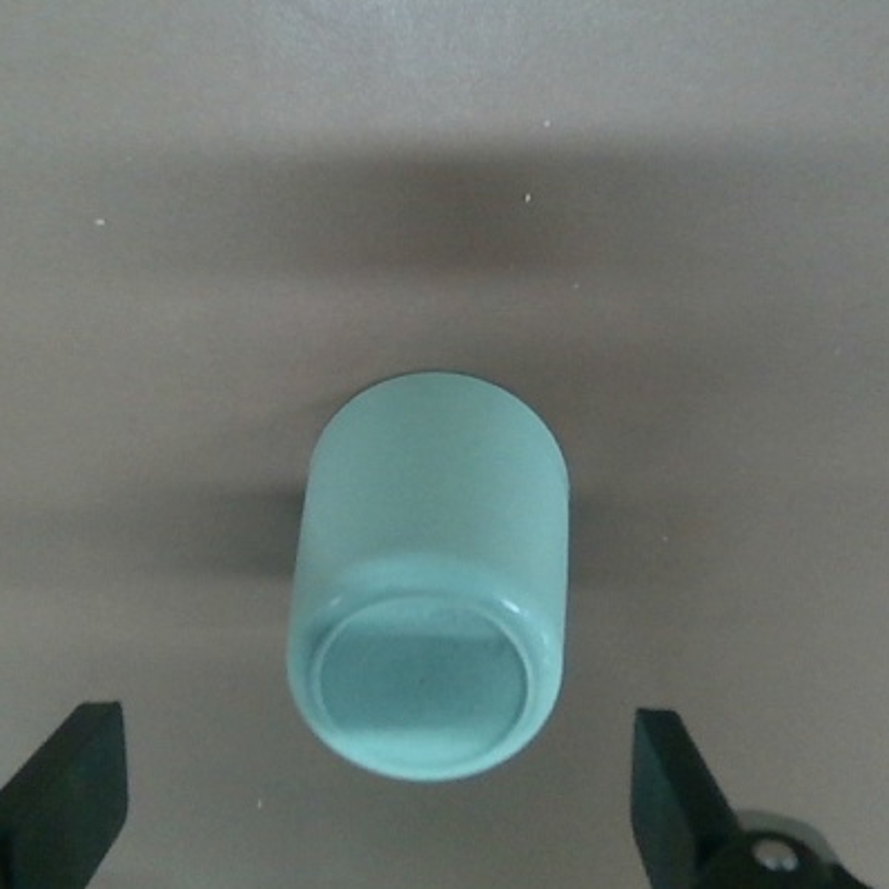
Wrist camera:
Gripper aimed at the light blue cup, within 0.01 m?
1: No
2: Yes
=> 1
